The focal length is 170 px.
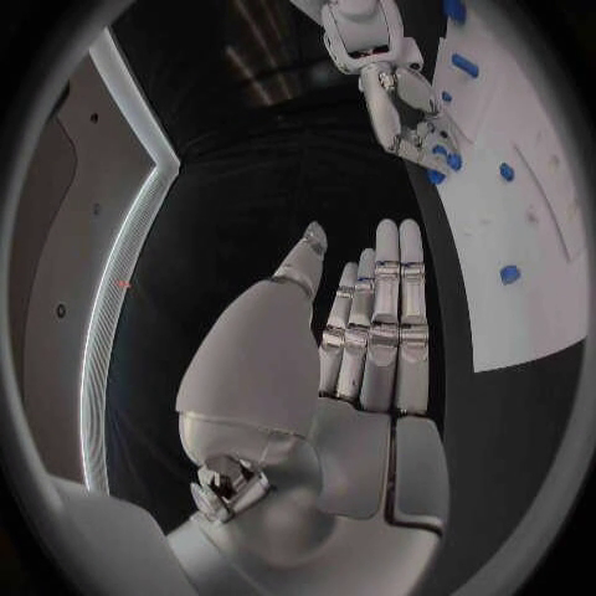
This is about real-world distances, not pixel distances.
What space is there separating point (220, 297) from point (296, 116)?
1208 millimetres

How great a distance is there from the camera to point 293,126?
3.455 feet

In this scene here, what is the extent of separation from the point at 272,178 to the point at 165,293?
822 mm

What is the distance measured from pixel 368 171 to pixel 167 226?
1.379 metres

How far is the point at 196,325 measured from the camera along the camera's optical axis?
683mm

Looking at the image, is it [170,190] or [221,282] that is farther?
[170,190]

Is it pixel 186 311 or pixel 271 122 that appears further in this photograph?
pixel 271 122

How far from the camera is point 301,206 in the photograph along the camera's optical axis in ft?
2.658

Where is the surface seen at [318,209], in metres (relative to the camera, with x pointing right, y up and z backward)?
(0.082, 0.358, -0.790)

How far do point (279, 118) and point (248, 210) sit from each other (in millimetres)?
771

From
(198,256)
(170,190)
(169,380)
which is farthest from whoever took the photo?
(170,190)

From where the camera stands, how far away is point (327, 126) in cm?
102.1

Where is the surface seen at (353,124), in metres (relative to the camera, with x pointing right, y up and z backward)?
(0.390, 1.062, -0.983)

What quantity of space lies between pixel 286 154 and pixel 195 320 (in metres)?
0.987

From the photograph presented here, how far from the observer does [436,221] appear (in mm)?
259

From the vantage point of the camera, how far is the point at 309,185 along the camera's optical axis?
2.791 feet

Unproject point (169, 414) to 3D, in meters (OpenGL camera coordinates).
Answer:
(-0.598, -0.416, -0.553)

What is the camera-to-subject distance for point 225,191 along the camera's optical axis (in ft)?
3.091

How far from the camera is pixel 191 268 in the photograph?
78.8 centimetres

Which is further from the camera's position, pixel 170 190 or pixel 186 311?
pixel 170 190

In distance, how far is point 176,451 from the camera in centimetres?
48.6

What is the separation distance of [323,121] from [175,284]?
135.4cm

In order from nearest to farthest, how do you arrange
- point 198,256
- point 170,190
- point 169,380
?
point 169,380
point 198,256
point 170,190
